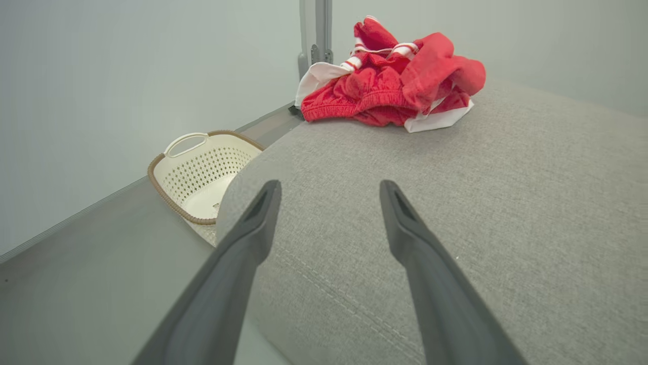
Tell me how far into the scene the spot at pixel <305, 326> sits, measured from the camera. Use cm. Return JSON.
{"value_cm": 18.0}

The spot at pixel <124, 215> — depth? Use cm. Return JSON.
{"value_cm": 56.7}

How far into the scene is the spot at pixel <367, 347>, counting from the camera? Use cm. Return JSON.
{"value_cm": 16.0}

I'm trying to tell which is farther from the camera, the spot at pixel <513, 129> or the spot at pixel <539, 349>. Return JSON.
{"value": "spot at pixel <513, 129>"}

How far off is the spot at pixel <91, 266> from whoever took this picture? Use cm. Return JSON.
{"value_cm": 46.7}

